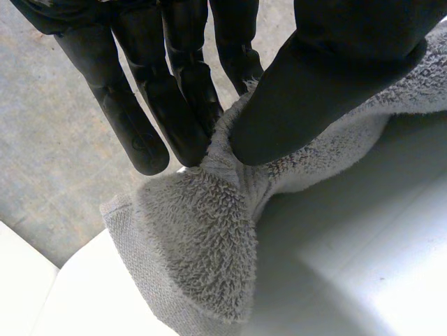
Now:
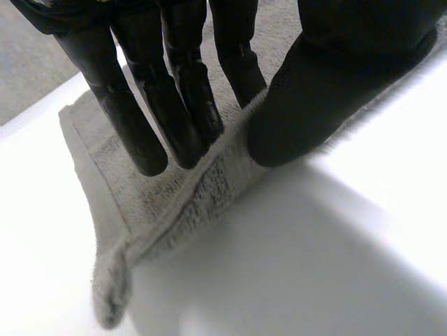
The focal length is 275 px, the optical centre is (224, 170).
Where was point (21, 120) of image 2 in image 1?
[102, 240]
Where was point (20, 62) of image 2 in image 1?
[106, 189]
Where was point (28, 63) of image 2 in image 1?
[112, 189]
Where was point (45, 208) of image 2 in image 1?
out of view
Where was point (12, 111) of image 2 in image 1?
[95, 230]
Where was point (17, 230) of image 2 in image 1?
out of view
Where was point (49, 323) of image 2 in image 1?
out of view
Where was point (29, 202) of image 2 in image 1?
out of view
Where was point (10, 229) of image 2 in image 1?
out of view
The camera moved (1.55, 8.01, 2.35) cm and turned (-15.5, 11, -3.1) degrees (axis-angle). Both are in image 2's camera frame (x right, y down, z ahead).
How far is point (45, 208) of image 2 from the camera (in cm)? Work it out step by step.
In image 1: out of view, so can't triangulate
Depth by eye: about 28.6 cm
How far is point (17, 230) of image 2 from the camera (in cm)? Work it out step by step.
In image 1: out of view, so can't triangulate
Depth by eye: about 27.9 cm
